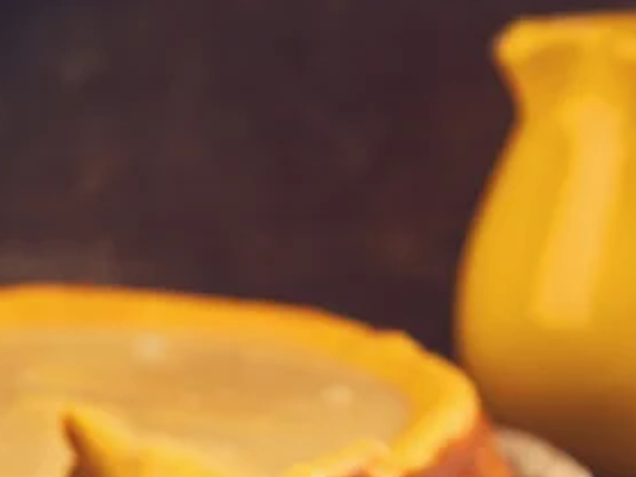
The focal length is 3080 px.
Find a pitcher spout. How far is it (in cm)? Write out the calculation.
Pixel: (537, 57)
Edge pixels: (509, 91), (566, 19)
Apparent size = sqrt((566 - 509)^2 + (91 - 19)^2) = 92 px
True size ≈ 3.1 cm
Depth = focal length * true size / apparent size = 3080 * 3.1 / 92 = 103.8 cm
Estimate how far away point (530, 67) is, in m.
1.041
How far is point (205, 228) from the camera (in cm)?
122.0
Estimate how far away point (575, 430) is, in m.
1.059
